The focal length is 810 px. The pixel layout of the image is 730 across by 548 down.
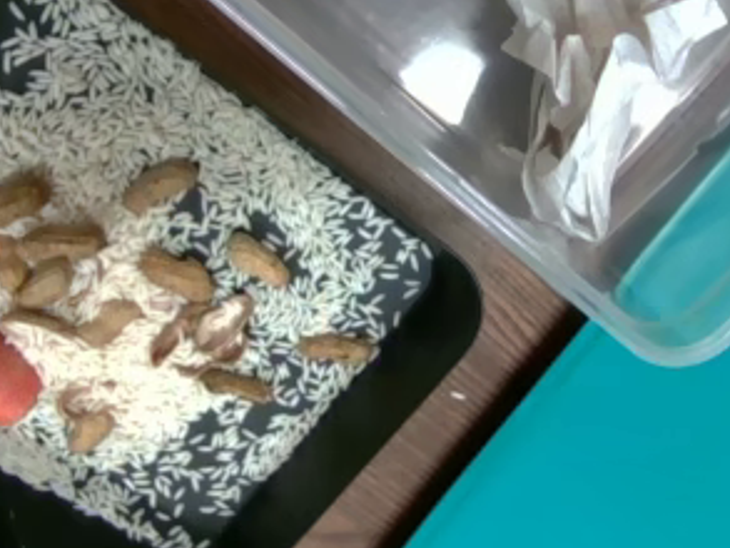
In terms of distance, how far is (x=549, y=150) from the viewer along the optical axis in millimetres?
241

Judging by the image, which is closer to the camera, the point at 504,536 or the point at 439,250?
the point at 439,250

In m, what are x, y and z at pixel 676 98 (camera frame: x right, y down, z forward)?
(0.113, -0.064, 0.286)

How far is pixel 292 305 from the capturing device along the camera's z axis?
304 mm

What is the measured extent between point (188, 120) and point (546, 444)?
19.3 centimetres

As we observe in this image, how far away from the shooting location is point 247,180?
0.287 metres

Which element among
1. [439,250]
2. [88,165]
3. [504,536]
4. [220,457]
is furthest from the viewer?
[504,536]

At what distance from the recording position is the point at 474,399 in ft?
1.081

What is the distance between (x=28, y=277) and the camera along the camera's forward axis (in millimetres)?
284

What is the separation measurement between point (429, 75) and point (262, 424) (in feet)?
0.485

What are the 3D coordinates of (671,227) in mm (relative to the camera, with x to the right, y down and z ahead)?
(114, -17, 296)

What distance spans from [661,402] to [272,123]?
0.196m

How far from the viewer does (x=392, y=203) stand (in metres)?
0.298

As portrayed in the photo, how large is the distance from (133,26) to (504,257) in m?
0.156

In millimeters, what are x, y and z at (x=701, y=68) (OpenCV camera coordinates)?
(122, -74, 284)

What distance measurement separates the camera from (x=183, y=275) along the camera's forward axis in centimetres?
29.1

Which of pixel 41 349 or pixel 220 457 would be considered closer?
pixel 41 349

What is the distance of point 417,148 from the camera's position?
0.639 ft

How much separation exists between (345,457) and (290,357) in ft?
0.140

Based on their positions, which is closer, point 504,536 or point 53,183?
point 53,183

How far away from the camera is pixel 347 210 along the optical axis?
0.966 feet

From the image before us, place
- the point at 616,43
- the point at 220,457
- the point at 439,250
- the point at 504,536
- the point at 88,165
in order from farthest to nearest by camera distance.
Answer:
the point at 504,536 → the point at 220,457 → the point at 439,250 → the point at 88,165 → the point at 616,43

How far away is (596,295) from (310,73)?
9.4 cm
